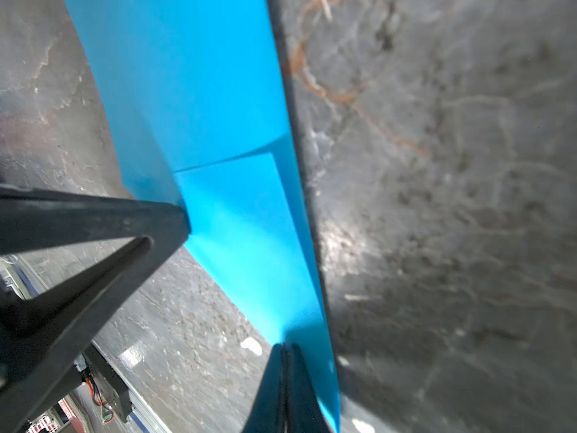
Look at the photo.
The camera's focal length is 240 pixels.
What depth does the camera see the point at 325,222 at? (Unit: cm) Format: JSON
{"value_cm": 7.0}
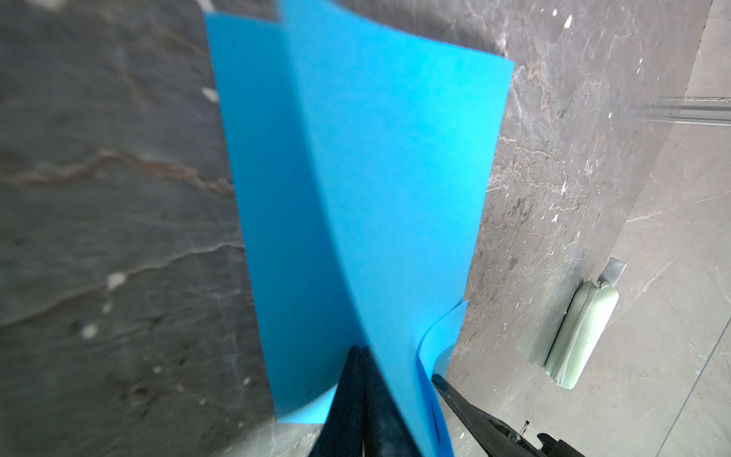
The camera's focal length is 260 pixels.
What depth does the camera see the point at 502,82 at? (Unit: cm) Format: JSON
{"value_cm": 9.6}
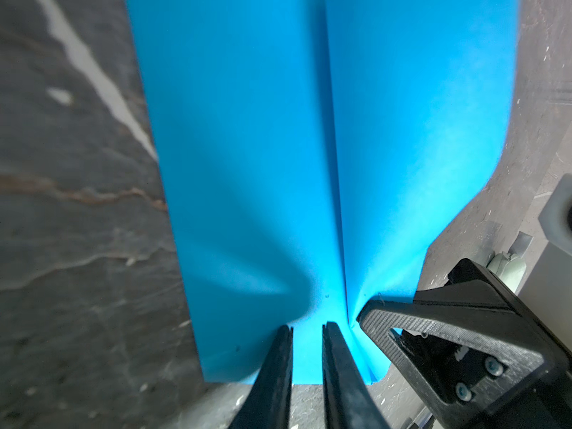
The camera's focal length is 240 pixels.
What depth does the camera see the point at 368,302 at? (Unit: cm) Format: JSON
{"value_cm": 11.5}
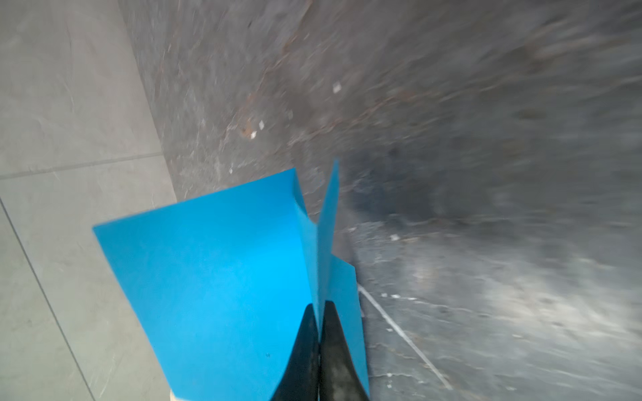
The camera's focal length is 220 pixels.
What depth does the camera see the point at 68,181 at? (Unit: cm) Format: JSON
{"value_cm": 34.0}
